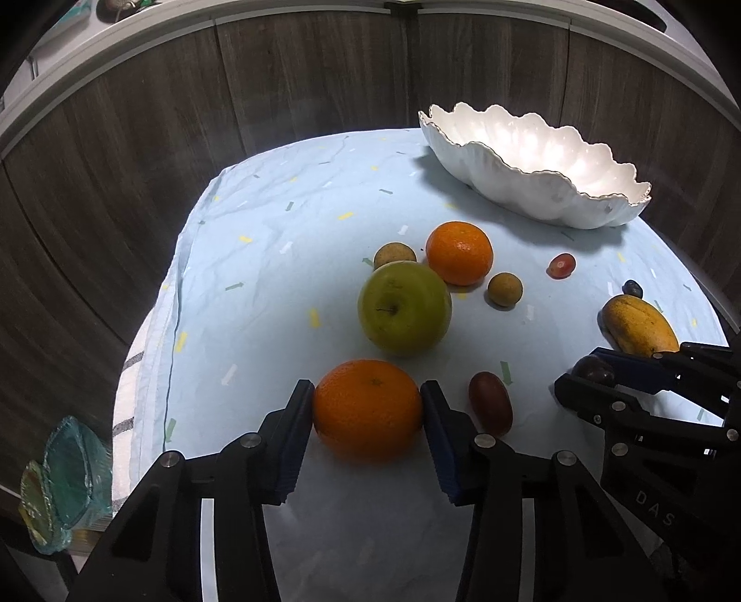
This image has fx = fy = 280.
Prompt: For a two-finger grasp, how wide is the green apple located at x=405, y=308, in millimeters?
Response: 46 mm.

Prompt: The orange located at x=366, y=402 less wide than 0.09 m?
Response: Yep.

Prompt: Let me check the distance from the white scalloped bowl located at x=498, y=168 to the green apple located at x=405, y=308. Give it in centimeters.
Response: 15.0 cm.

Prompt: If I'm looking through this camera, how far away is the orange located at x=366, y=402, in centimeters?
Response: 9.8 cm.

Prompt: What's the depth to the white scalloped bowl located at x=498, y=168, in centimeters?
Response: 18.3 cm.

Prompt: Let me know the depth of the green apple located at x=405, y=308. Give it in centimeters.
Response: 12.7 cm.

